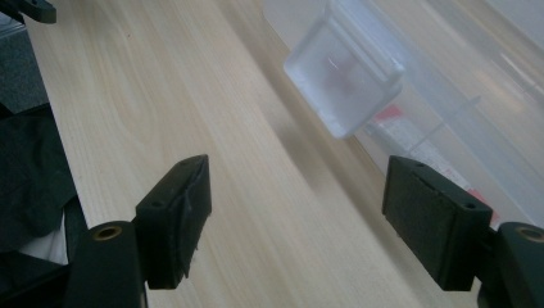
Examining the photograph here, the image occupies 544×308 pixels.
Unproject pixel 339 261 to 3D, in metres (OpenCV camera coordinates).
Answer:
(0.048, 0.075, 0.195)

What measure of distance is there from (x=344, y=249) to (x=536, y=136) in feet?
0.637

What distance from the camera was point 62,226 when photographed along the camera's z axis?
0.275 metres

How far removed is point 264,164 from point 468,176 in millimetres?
162

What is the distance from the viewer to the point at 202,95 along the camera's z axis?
9.62 inches

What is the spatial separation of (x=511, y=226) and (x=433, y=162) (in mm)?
155

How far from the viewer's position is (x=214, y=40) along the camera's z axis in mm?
267

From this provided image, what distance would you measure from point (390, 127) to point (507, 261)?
17.2 centimetres

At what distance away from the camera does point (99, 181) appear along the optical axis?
8.47 inches

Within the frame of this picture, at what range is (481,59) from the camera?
26.2 centimetres

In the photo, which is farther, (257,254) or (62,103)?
(62,103)

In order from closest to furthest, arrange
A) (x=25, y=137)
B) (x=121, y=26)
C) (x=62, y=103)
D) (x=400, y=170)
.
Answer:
(x=400, y=170) → (x=62, y=103) → (x=121, y=26) → (x=25, y=137)

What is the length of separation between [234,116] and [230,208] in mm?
78

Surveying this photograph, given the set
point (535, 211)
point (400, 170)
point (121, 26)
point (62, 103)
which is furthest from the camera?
point (121, 26)

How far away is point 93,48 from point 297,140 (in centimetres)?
21.2

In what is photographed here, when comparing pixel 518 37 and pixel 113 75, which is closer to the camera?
pixel 113 75

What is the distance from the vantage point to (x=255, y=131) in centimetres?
23.2

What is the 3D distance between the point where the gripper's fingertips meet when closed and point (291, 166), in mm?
109

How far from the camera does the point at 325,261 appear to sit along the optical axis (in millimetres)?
195

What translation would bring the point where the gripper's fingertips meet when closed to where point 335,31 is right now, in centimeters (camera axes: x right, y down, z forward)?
(2.9, -7.9, 5.3)

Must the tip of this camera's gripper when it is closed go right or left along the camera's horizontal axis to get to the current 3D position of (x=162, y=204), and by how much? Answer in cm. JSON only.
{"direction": "left", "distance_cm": 3.6}

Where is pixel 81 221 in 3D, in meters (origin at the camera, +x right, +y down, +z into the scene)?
(-0.190, 0.068, 0.277)

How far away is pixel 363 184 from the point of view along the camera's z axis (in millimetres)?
216

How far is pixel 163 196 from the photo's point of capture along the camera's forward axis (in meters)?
0.072

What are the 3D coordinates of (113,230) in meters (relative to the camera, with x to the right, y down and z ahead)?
(-0.038, 0.018, 0.066)

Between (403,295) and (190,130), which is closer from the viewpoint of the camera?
(403,295)

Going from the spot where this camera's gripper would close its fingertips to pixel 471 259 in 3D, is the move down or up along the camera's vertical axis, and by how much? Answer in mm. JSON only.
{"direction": "down", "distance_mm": 20}
